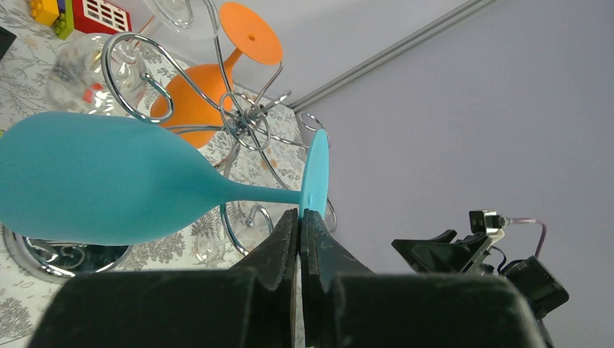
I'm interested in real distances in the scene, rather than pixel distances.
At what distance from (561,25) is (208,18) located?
0.88 metres

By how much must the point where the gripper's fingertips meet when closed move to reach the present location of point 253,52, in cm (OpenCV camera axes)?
(-5.2, -14.1, 15.5)

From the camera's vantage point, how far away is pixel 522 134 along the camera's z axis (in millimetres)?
768

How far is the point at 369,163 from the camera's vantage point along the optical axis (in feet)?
3.21

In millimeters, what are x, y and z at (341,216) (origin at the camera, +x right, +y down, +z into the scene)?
(107, 127, 1015)

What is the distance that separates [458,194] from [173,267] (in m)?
0.72

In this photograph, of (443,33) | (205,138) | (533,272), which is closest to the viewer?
(205,138)

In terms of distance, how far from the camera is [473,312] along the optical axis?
0.03 m

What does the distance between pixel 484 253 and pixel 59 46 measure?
2.442 ft

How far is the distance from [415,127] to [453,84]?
153mm

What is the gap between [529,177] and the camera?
755 mm

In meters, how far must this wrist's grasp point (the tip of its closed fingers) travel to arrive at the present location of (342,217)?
0.88

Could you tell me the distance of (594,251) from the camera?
0.68 metres

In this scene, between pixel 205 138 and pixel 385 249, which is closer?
pixel 205 138

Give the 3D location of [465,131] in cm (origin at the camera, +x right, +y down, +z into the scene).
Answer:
(42.6, -12.4, 83.9)

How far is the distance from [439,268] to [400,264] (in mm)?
453

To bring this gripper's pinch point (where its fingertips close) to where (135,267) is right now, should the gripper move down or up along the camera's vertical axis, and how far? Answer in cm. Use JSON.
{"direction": "down", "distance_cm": 11.5}

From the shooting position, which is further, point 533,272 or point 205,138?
point 533,272

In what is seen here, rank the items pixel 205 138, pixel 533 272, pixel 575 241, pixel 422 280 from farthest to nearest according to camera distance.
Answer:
pixel 575 241 → pixel 533 272 → pixel 205 138 → pixel 422 280

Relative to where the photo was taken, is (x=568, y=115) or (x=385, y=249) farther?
(x=385, y=249)

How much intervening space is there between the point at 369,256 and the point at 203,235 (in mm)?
554

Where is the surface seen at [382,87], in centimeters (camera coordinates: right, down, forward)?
(23.1, -28.0, 96.9)

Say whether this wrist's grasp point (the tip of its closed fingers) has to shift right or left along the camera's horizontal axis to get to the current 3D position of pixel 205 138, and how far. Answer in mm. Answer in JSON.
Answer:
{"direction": "left", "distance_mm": 127}

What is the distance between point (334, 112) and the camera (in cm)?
105.1

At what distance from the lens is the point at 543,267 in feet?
1.48

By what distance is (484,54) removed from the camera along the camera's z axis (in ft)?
2.71

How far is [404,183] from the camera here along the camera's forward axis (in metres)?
0.92
